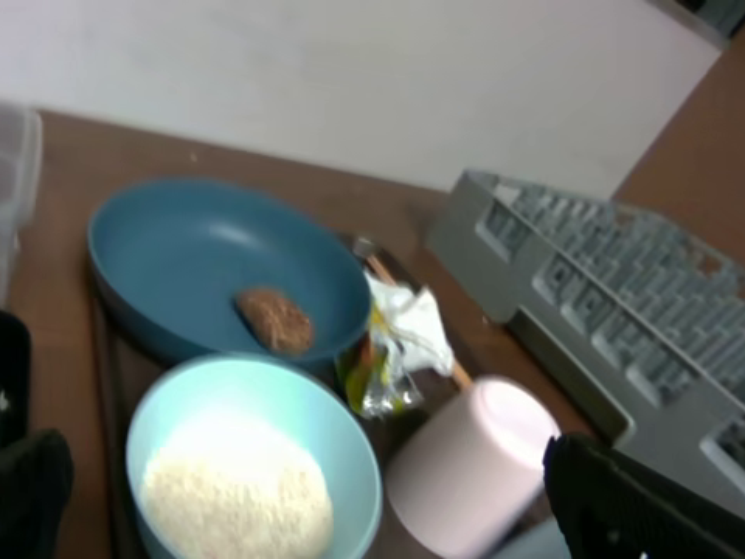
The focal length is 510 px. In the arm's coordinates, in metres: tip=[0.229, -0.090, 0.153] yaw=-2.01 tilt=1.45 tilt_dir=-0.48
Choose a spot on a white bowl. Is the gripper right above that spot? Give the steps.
White bowl: at (255, 465)
Going straight down, the gripper lands: below the picture
Offset right in the picture: about 0.028 m
Offset up in the picture: about 0.106 m
Picture right, in the arm's axes = (cos(yaw), sin(yaw)) = (cos(-2.01), sin(-2.01)) = (-0.425, -0.905)
Picture up, in the arm's axes = (-sin(yaw), cos(yaw)) = (0.905, -0.425)
Move = offset right * picture right + offset up * picture up = 0.028 * (-0.425, -0.905) + 0.106 * (0.905, -0.425) = (0.084, -0.070) m
Target = tip + move = (0.229, -0.090) + (0.084, -0.070) = (0.313, -0.160) m
Distance to move = sqrt(0.084^2 + (-0.070)^2) = 0.109 m
Lined up (within 0.02 m)? 0.109 >= 0.02, so no
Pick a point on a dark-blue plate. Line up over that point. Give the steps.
Dark-blue plate: at (225, 280)
Going straight down, the gripper lands: below the picture
Offset right in the picture: about -0.013 m
Offset up in the picture: about 0.269 m
Picture right, in the arm's axes = (cos(yaw), sin(yaw)) = (cos(-2.01), sin(-2.01)) = (-0.425, -0.905)
Picture up, in the arm's axes = (-sin(yaw), cos(yaw)) = (0.905, -0.425)
Move = offset right * picture right + offset up * picture up = -0.013 * (-0.425, -0.905) + 0.269 * (0.905, -0.425) = (0.249, -0.103) m
Target = tip + move = (0.229, -0.090) + (0.249, -0.103) = (0.478, -0.193) m
Distance to move = sqrt(0.249^2 + (-0.103)^2) = 0.269 m
Lined up to begin with (within 0.02 m)? 0.269 >= 0.02, so no
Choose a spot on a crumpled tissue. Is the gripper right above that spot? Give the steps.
Crumpled tissue: at (422, 325)
Going straight down, the gripper lands: below the picture
Offset right in the picture: about 0.149 m
Offset up in the picture: about 0.264 m
Picture right, in the arm's axes = (cos(yaw), sin(yaw)) = (cos(-2.01), sin(-2.01)) = (-0.425, -0.905)
Picture up, in the arm's axes = (-sin(yaw), cos(yaw)) = (0.905, -0.425)
Move = offset right * picture right + offset up * picture up = 0.149 * (-0.425, -0.905) + 0.264 * (0.905, -0.425) = (0.176, -0.247) m
Target = tip + move = (0.229, -0.090) + (0.176, -0.247) = (0.405, -0.337) m
Distance to move = sqrt(0.176^2 + (-0.247)^2) = 0.303 m
Lined up (within 0.02 m)? 0.303 >= 0.02, so no
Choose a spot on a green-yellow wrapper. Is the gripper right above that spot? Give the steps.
Green-yellow wrapper: at (379, 373)
Going straight down, the gripper lands: below the picture
Offset right in the picture: about 0.089 m
Offset up in the picture: about 0.166 m
Picture right, in the arm's axes = (cos(yaw), sin(yaw)) = (cos(-2.01), sin(-2.01)) = (-0.425, -0.905)
Picture up, in the arm's axes = (-sin(yaw), cos(yaw)) = (0.905, -0.425)
Move = offset right * picture right + offset up * picture up = 0.089 * (-0.425, -0.905) + 0.166 * (0.905, -0.425) = (0.112, -0.151) m
Target = tip + move = (0.229, -0.090) + (0.112, -0.151) = (0.341, -0.241) m
Distance to move = sqrt(0.112^2 + (-0.151)^2) = 0.188 m
Lined up (within 0.02 m)? 0.188 >= 0.02, so no
